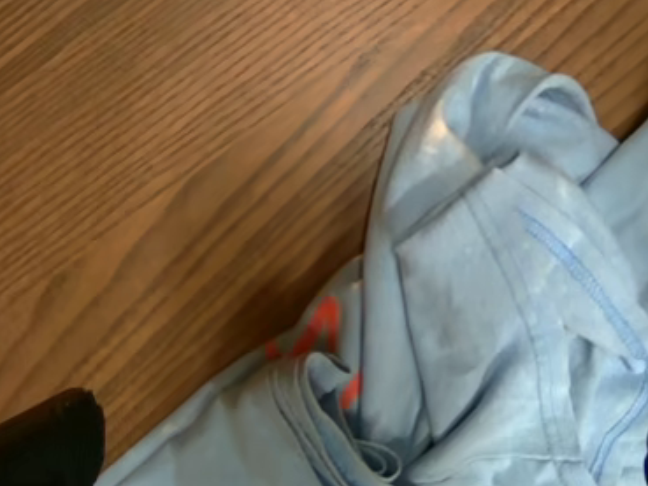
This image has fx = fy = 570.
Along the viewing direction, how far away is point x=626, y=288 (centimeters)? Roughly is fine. 24 cm
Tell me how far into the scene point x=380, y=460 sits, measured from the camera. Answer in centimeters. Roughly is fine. 26 cm
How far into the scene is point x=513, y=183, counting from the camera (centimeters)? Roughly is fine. 22 cm
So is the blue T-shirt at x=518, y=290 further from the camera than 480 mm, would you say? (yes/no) No
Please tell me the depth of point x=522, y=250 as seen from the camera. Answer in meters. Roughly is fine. 0.23 m
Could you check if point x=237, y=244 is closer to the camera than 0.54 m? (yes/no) Yes
